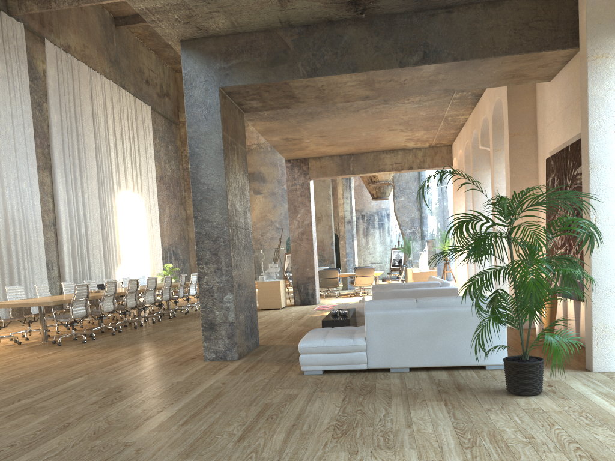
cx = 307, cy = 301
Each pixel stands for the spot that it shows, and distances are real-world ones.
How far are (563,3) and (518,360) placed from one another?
160 inches

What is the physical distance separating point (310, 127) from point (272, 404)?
7.70 metres

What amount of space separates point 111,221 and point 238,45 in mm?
15525

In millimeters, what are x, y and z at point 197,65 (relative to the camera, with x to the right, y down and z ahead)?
(-1305, -2798, 6252)

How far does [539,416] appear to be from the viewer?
362 cm

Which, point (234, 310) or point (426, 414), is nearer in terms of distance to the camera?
point (426, 414)

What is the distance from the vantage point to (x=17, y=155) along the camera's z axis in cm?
1510

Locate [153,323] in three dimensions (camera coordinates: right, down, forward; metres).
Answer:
(-3.39, 0.47, 11.62)

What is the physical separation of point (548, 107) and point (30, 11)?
49.3ft

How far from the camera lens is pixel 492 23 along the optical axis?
575 centimetres

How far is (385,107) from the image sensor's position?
31.3ft

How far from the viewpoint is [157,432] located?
3771 millimetres

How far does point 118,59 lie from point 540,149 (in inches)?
779

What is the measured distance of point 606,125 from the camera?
4608 mm

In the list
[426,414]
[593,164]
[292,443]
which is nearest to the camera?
[292,443]

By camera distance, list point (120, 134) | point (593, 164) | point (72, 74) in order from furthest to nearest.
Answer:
point (120, 134)
point (72, 74)
point (593, 164)

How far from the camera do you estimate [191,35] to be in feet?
20.1

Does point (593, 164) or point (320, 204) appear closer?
point (593, 164)

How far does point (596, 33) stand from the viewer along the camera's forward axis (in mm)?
4557

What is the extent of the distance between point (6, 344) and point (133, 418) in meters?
6.63

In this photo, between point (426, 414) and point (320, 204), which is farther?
point (320, 204)

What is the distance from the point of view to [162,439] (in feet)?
11.9

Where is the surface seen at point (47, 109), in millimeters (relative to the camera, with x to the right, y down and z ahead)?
(-8324, -6151, 16876)
